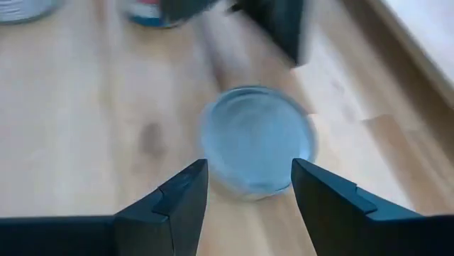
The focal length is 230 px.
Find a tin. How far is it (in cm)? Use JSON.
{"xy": [257, 134], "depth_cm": 16.7}
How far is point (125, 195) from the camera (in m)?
0.165
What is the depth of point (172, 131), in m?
0.194
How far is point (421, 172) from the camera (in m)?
0.209
